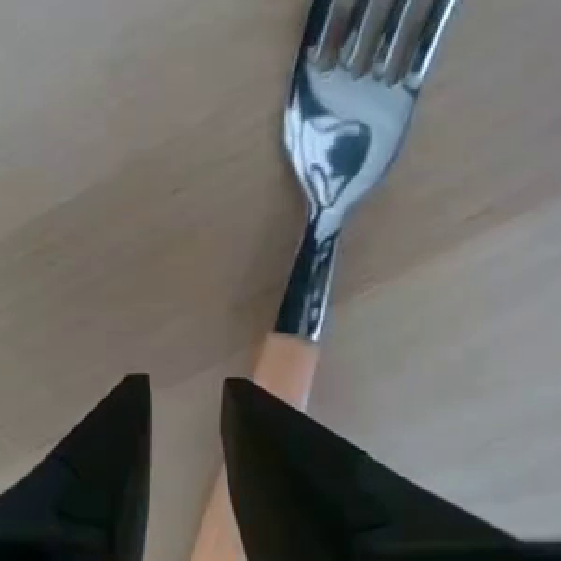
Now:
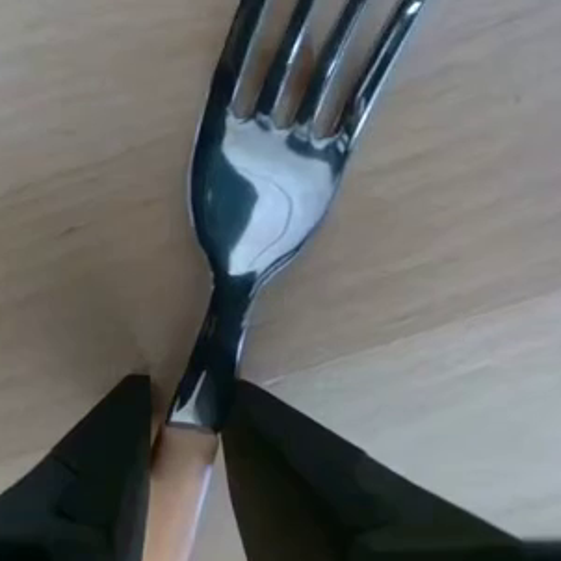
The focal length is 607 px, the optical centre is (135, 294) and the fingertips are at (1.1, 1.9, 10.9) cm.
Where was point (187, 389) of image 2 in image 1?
[288, 306]
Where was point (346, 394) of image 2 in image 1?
[438, 291]
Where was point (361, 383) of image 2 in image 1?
[449, 280]
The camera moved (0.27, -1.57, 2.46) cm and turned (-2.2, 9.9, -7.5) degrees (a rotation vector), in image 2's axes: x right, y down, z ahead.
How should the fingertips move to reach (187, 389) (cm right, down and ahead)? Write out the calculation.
In image 1: (288, 306)
Lens distortion: small
Without the rotation = (288, 306) rotated by (2.2, -9.9, 7.5) degrees = (179, 295)
Parallax in y = 295 - 389 = -94 px
Pixels from centre = 295 - 294 = 1 px
Depth = (focal length · move down - pixels from centre · move ahead) / parallax = (607 · (-1.57) - 1 · 2.46) / (-94) = (-952.99 - 2.46) / (-94) = -955.45 / (-94) = 10.2 cm
Right of the camera = (x - centre x) · depth / focal length = (187 - 135) · 10.2 / 607 = 0.9 cm
Down from the camera = (y - centre y) · depth / focal length = (389 - 294) · 10.2 / 607 = 1.6 cm
Offset = (right, down, depth) - fingertips = (0.9, 1.6, 10.2) - (1.1, 1.9, 10.9) = (-0.2, -0.3, -0.7) cm
If I closed now, would that point be between the fingertips? yes
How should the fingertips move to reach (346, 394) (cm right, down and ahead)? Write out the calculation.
In image 1: (438, 291)
Lens distortion: small
Without the rotation = (438, 291) rotated by (2.2, -9.9, 7.5) degrees = (316, 299)
Parallax in y = 299 - 394 = -95 px
Pixels from centre = 299 - 294 = 5 px
Depth = (focal length · move down - pixels from centre · move ahead) / parallax = (607 · (-1.57) - 5 · 2.46) / (-95) = (-952.99 - 12.3) / (-95) = -965.29 / (-95) = 10.2 cm
Right of the camera = (x - centre x) · depth / focal length = (346 - 135) · 10.2 / 607 = 3.5 cm
Down from the camera = (y - centre y) · depth / focal length = (394 - 294) · 10.2 / 607 = 1.7 cm
Offset = (right, down, depth) - fingertips = (3.5, 1.7, 10.2) - (1.1, 1.9, 10.9) = (2.4, -0.2, -0.7) cm
If I closed now, would that point be between the fingertips? maybe
